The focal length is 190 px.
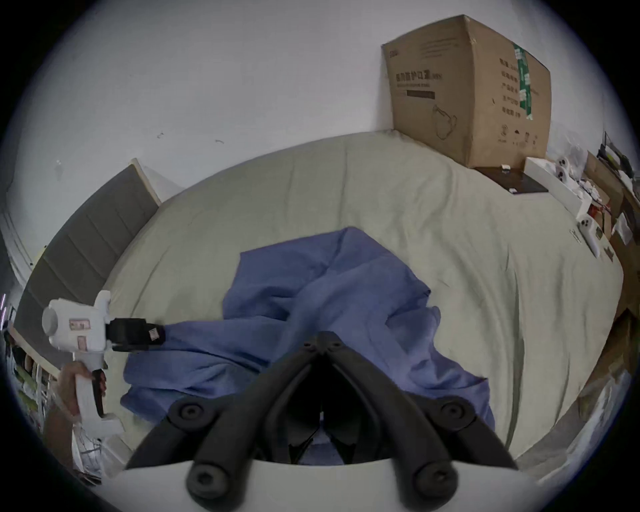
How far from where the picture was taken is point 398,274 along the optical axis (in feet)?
0.697

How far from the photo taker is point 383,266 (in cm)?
22.2

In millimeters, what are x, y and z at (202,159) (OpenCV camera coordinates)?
(-657, -543, 841)

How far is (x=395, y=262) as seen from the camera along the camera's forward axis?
0.227m

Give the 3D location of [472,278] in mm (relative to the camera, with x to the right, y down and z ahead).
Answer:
(202, 29, 196)

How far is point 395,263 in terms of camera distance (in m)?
0.226

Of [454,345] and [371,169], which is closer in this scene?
[454,345]

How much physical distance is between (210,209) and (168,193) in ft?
2.608

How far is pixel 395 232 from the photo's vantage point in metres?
0.284

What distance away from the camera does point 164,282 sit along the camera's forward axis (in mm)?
332

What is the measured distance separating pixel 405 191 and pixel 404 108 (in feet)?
2.125

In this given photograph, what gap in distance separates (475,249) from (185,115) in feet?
4.123

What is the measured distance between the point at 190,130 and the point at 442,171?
3.774ft

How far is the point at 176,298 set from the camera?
28.9 cm

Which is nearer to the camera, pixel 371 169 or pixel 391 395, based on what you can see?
pixel 391 395

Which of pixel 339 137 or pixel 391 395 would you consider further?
pixel 339 137

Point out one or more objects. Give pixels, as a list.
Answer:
- wall [208, 70]
- cardboard box [467, 93]

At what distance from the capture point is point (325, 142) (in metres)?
0.765
